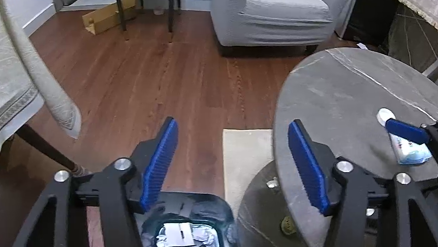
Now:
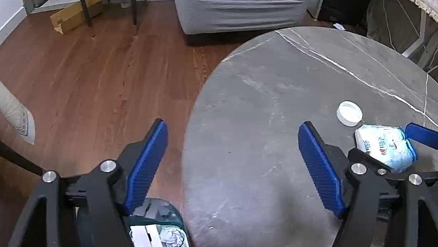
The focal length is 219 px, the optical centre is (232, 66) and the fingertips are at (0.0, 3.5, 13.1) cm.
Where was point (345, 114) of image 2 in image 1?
[383, 118]
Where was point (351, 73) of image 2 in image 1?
[385, 87]
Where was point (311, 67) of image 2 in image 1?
[355, 82]
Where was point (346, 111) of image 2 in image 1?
[384, 116]
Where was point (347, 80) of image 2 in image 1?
[382, 94]
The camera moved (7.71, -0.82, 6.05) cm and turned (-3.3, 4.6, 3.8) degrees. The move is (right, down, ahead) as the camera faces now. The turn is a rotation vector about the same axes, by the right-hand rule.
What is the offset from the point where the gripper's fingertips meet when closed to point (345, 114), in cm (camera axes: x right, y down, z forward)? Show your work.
In image 1: (383, 118)
Lens distortion: too large to triangulate
Depth by eye ≈ 22.1 cm
Right of the camera ≈ 13.0 cm
Down from the camera ≈ 5.5 cm
Offset = (right, down, depth) − fingertips = (13.0, 5.5, 22.1) − (0.0, 3.5, 13.1) = (13.0, 2.0, 9.0) cm
Is that point where the fingertips would close? no
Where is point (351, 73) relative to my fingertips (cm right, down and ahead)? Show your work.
In image 1: (385, 87)
Lens distortion: too large to triangulate
Depth by eye ≈ 29.2 cm
Right of the camera ≈ 17.7 cm
Down from the camera ≈ 1.1 cm
Offset = (right, down, depth) − fingertips = (17.7, 1.1, 29.2) − (0.0, 3.5, 13.1) = (17.7, -2.4, 16.1) cm
Is that point where the fingertips would close? no
